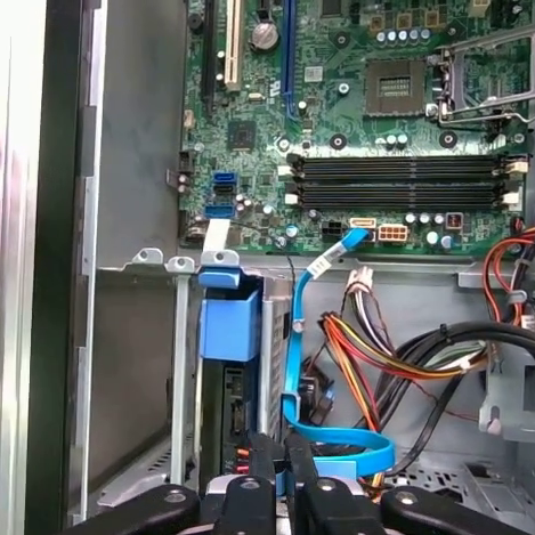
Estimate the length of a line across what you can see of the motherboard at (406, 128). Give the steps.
Physical size ≈ 24.3 cm
Edges: (183, 128), (529, 128)
Size in pixels = 529 − 183 = 346 px
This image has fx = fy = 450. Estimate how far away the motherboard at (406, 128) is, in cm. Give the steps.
Depth = focal length × physical size ÷ size in pixels = 450 × 24.3 ÷ 346 = 31.6 cm
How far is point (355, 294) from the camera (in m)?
0.317
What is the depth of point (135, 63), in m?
0.280
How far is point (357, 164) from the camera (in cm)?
31.6
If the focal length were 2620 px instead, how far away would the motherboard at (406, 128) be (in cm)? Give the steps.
Depth = focal length × physical size ÷ size in pixels = 2620 × 24.3 ÷ 346 = 184.0 cm
